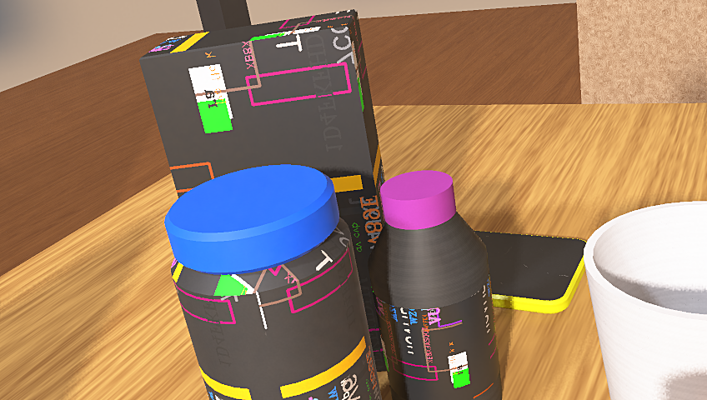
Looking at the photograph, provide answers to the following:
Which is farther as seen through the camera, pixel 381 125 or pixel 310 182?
pixel 381 125

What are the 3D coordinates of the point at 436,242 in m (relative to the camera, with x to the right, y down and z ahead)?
(0.033, 0.017, 0.301)

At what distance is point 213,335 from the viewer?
0.246 metres

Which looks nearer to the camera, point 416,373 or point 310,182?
point 310,182

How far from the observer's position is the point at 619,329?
234 mm

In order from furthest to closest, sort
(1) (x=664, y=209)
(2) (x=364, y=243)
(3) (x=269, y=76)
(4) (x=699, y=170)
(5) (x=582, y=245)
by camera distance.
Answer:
1. (4) (x=699, y=170)
2. (5) (x=582, y=245)
3. (2) (x=364, y=243)
4. (3) (x=269, y=76)
5. (1) (x=664, y=209)

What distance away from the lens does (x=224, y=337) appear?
244 mm

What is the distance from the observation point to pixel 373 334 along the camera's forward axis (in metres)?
0.367

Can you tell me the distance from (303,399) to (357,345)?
1.04 inches

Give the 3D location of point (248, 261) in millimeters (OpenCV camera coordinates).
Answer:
(-32, 19, 233)

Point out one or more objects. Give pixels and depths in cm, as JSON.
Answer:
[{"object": "jar", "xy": [272, 287], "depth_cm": 23.5}]

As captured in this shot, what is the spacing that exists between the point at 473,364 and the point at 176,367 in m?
0.176

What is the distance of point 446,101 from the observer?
3.032 m

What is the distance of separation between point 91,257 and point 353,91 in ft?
1.078

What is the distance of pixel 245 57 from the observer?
315 mm

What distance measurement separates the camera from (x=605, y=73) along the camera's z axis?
6.623 ft

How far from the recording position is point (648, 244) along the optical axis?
27.6 centimetres

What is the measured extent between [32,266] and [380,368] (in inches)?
12.68
